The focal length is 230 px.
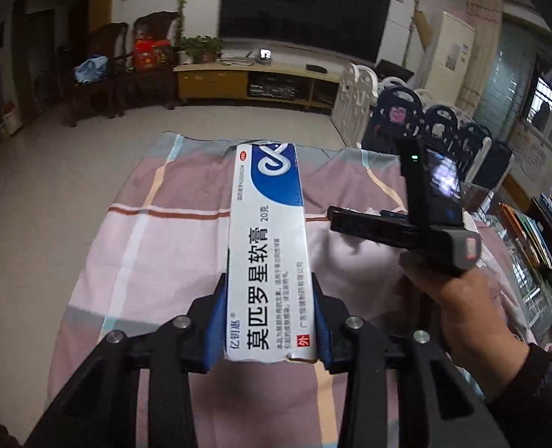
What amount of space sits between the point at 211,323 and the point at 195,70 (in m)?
2.059

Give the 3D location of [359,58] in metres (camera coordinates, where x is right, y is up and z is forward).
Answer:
(0.908, 1.746, 1.867)

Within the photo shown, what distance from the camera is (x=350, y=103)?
1499 mm

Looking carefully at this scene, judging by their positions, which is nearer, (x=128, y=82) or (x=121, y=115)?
(x=128, y=82)

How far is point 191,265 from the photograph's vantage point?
0.771ft

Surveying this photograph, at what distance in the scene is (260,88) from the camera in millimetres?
1780

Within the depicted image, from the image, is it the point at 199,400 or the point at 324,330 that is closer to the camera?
the point at 324,330

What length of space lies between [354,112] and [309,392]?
167.5 centimetres

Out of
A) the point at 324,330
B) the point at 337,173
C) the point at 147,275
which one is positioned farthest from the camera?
the point at 337,173

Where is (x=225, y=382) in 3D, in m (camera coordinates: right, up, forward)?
(-0.041, -0.136, 0.159)

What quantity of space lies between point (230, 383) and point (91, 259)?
0.743ft

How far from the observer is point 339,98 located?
5.592 feet

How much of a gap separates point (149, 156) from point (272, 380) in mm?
399

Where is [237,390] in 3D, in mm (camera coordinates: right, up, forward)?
(-31, -141, 155)

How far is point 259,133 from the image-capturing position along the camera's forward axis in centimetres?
156.5

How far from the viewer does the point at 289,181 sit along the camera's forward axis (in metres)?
0.128

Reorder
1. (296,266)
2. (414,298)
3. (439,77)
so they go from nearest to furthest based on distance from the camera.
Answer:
(296,266)
(414,298)
(439,77)

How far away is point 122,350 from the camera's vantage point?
0.177 feet

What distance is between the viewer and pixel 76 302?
179 mm

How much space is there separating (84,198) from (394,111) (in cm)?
187.6

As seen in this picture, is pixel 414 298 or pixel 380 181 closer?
pixel 414 298

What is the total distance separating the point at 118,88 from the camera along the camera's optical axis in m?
1.457

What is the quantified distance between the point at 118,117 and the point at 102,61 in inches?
26.26
